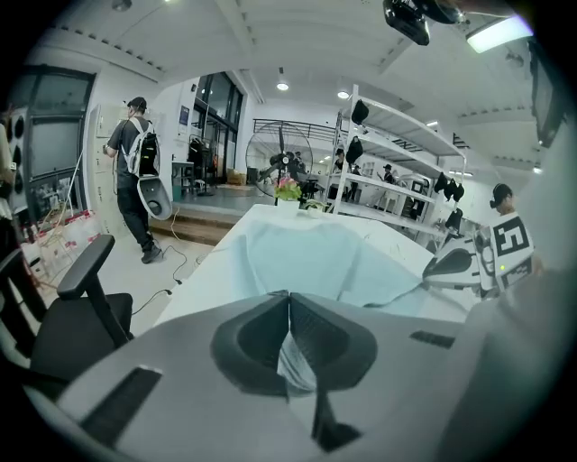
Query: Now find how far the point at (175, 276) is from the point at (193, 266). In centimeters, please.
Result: 20.0 cm
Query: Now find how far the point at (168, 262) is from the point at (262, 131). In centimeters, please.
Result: 165.1 cm
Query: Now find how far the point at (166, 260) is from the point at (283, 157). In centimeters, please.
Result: 161.4 cm
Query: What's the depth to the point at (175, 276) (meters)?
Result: 0.978 m
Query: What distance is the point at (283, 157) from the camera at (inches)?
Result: 49.7 in
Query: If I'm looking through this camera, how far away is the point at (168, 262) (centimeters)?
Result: 110.5 cm
